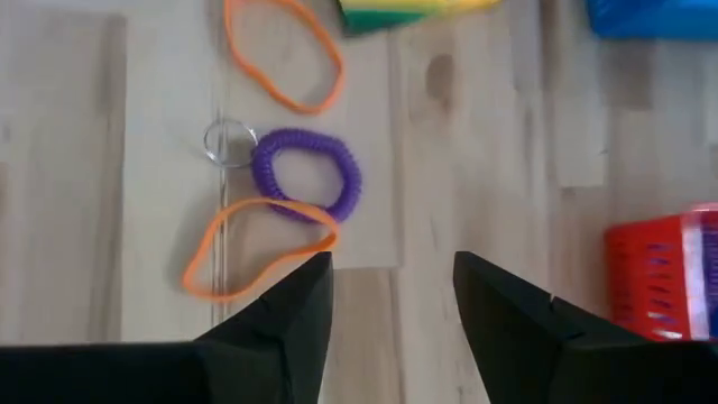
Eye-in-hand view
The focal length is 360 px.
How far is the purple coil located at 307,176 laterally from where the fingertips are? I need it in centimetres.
For the purple coil located at 307,176: 3.9 cm to the left.
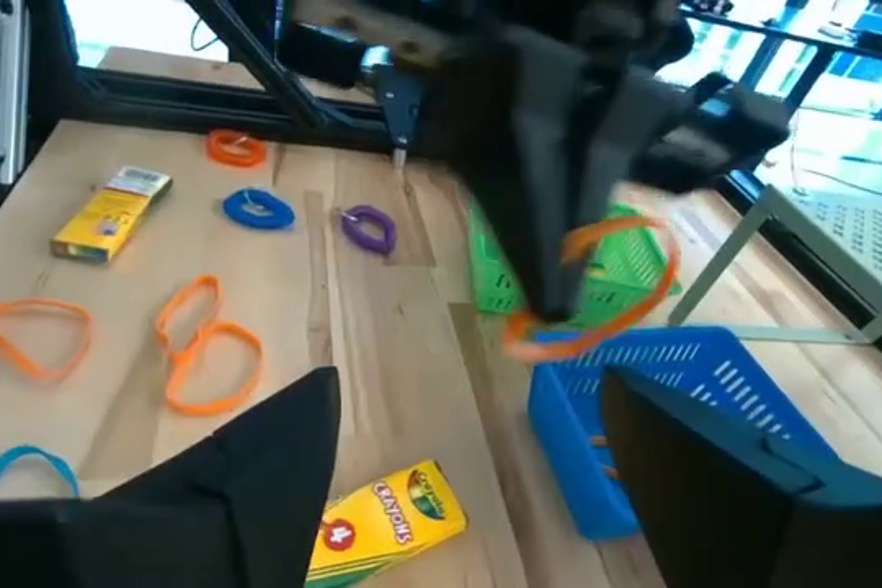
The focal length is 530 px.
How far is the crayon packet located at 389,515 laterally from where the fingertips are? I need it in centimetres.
For the crayon packet located at 389,515: 3.1 cm to the left.
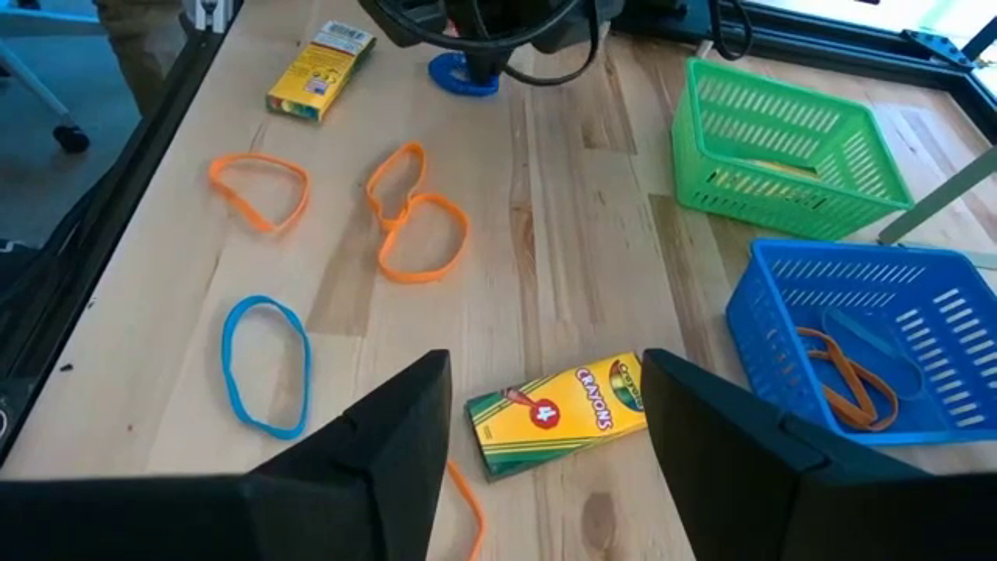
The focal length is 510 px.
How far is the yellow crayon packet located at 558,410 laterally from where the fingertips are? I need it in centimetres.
For the yellow crayon packet located at 558,410: 1.4 cm to the right.
